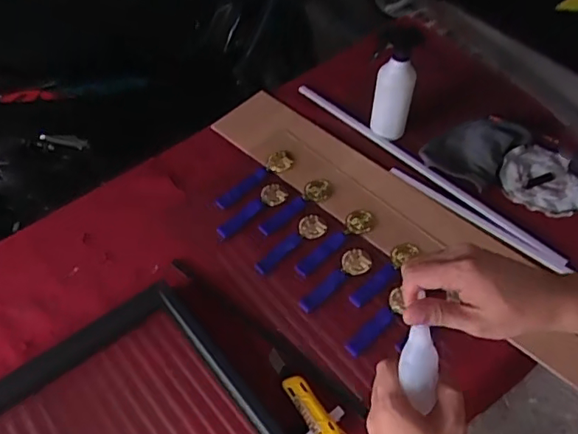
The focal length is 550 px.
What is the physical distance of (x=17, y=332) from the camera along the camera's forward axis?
856mm

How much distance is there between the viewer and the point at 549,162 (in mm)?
1038

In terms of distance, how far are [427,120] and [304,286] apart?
0.458 m

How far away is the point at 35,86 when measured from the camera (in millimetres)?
1354

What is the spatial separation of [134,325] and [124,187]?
27.4cm

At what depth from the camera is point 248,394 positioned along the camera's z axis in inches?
30.53

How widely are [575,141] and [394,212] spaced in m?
0.391

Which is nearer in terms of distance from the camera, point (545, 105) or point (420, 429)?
point (420, 429)

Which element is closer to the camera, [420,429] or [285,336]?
[420,429]

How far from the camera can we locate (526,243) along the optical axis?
3.073ft

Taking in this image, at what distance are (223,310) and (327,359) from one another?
177 millimetres

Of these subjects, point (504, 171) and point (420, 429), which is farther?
point (504, 171)

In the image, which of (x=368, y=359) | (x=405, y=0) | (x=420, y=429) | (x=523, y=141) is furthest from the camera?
(x=405, y=0)

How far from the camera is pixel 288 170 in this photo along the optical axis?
105.6 centimetres

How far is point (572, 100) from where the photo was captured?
1.117 metres

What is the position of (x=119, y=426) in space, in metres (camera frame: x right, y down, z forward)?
(-0.255, 0.315, 0.813)

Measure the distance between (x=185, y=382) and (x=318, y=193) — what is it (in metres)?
0.414

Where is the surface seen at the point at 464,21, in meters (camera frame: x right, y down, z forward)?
(0.399, -0.445, 1.274)

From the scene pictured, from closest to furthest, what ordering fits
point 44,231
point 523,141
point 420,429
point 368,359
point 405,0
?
point 420,429
point 368,359
point 44,231
point 523,141
point 405,0

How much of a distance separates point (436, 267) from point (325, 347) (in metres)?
0.412

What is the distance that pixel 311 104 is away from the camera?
117.9 cm

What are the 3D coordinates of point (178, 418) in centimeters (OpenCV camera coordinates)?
(-16.2, 29.4, 79.2)

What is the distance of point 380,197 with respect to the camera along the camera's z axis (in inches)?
39.08
